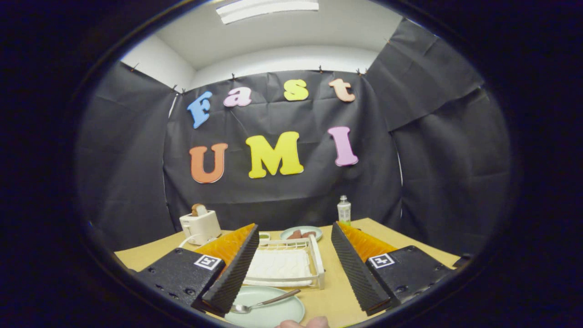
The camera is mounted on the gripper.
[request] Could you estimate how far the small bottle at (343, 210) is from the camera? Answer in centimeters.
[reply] Approx. 57.7 centimeters.
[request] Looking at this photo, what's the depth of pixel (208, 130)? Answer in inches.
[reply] Approx. 35.6 inches.
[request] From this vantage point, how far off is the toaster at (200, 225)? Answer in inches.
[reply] Approx. 19.6 inches.
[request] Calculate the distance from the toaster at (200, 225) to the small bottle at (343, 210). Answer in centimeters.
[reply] Approx. 63.9 centimeters.
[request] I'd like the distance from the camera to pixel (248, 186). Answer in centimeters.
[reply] Approx. 88.0 centimeters.
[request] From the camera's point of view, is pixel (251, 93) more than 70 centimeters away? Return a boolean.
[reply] True
